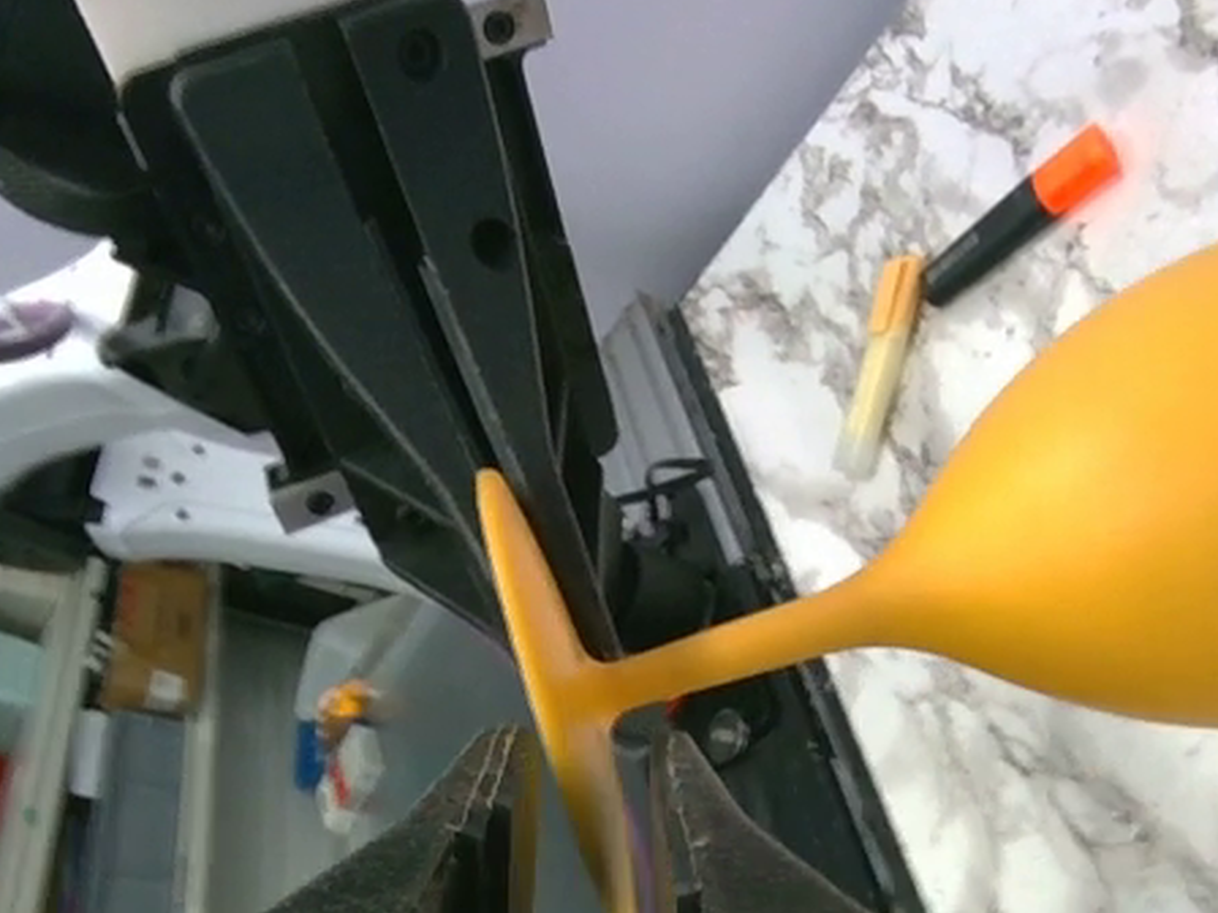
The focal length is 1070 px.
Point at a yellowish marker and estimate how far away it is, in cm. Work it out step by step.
Position in the image: (898, 289)
Edges: (853, 477), (909, 255)
Size in the image = √((909 - 853)² + (477 - 255)²) = 229 px
Real size ≈ 11.8 cm
Distance from the camera = focal length · real size / size in the image = 1070 · 11.8 / 229 = 55.1 cm
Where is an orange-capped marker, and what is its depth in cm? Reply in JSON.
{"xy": [1086, 167], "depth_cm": 47.2}
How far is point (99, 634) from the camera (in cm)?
245.9
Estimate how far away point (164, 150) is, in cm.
18.5
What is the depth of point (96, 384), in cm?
37.6
